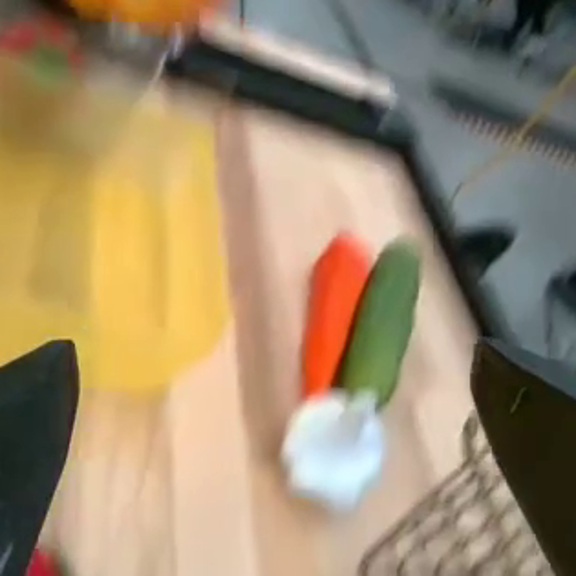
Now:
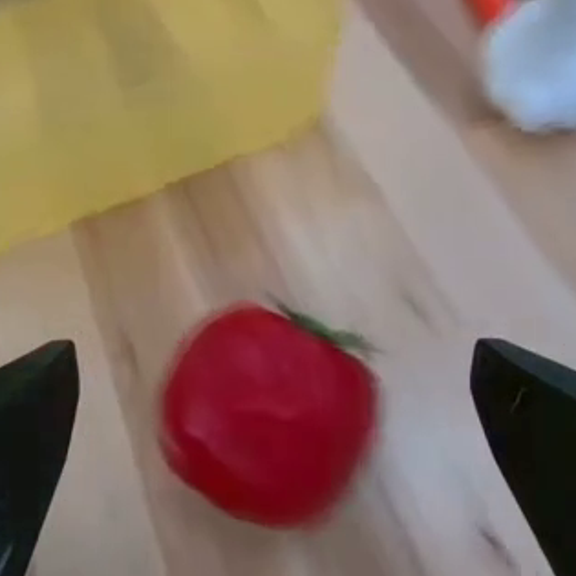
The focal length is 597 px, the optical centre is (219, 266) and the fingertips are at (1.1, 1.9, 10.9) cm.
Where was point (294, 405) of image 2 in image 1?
out of view
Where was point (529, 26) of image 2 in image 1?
[329, 420]
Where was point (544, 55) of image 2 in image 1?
[330, 444]
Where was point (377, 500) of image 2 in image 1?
out of view
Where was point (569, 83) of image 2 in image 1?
[337, 474]
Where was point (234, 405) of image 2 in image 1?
out of view
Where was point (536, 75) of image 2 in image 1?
[319, 455]
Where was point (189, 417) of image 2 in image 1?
out of view
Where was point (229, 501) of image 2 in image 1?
out of view
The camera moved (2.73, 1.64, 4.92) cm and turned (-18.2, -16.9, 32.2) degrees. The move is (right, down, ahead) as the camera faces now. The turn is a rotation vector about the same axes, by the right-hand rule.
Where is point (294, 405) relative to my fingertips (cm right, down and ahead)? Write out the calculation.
Same point in image 1: out of view, so can't triangulate
Depth ≈ 15.9 cm
Right of the camera = (x − centre x) × depth / focal length = (294 − 219) × 15.9 / 597 = 2.0 cm
Down from the camera = (y − centre y) × depth / focal length = (405 − 266) × 15.9 / 597 = 3.7 cm
Offset = (right, down, depth) − fingertips = (2.0, 3.7, 15.9) − (1.1, 1.9, 10.9) = (0.9, 1.8, 5.0) cm
Between the fingers? no
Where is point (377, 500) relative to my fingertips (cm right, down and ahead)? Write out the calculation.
Same point in image 1: out of view, so can't triangulate
Depth ≈ 19.9 cm
Right of the camera = (x − centre x) × depth / focal length = (377 − 219) × 19.9 / 597 = 5.3 cm
Down from the camera = (y − centre y) × depth / focal length = (500 − 266) × 19.9 / 597 = 7.8 cm
Offset = (right, down, depth) − fingertips = (5.3, 7.8, 19.9) − (1.1, 1.9, 10.9) = (4.2, 5.9, 9.0) cm
Between the fingers? no
